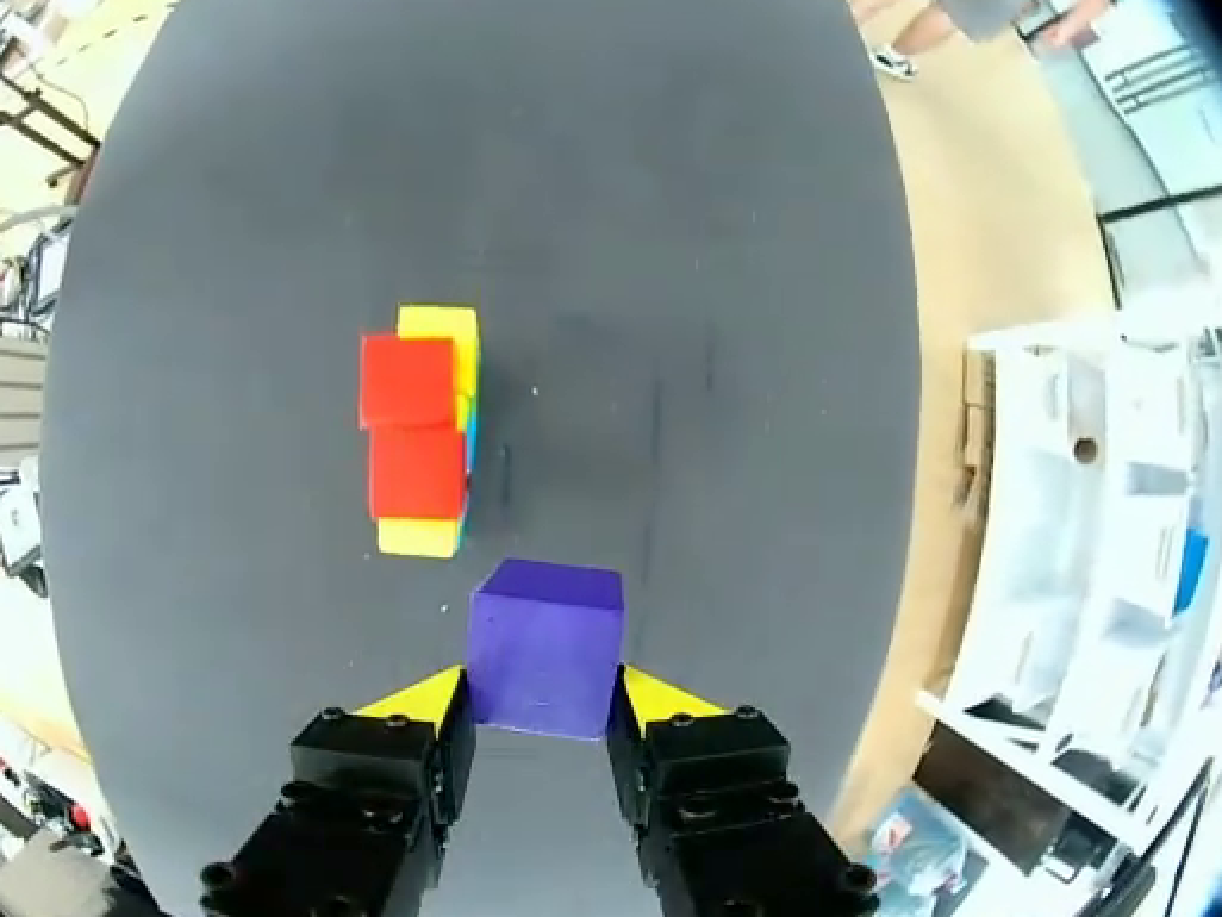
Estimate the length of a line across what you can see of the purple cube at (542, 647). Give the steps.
Real span ≈ 3.0 cm
Edge pixels: (466, 638), (620, 658)
Apparent span = √((620 − 466)² + (658 − 638)²) = 155 px
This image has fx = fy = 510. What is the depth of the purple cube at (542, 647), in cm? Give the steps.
Depth = focal length × real span / apparent span = 510 × 3.0 / 155 = 9.9 cm
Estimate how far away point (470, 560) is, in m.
0.281
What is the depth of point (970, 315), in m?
1.082
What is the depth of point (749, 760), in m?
0.067
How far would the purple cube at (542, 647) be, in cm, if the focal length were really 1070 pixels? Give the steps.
Depth = focal length × real span / apparent span = 1070 × 3.0 / 155 = 20.7 cm
